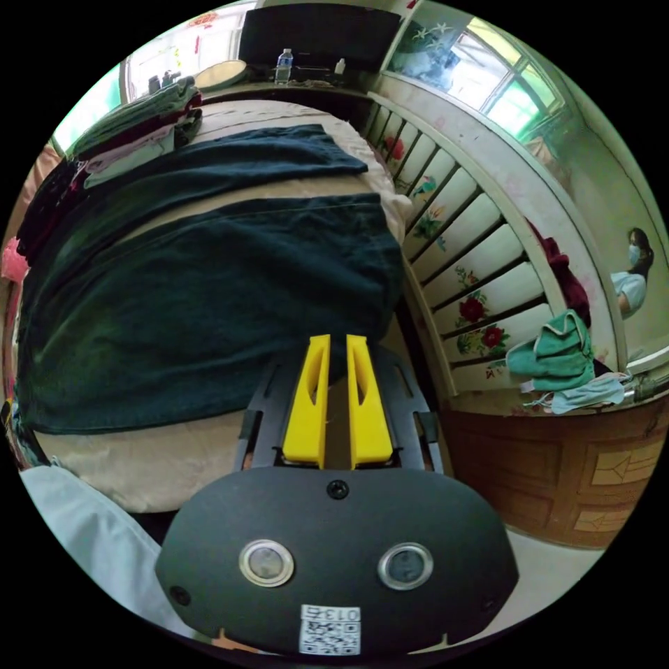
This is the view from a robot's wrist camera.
Operator: is the painted footboard seen at column 481, row 278 more distant from the lens than the point at column 160, row 329
Robot: yes
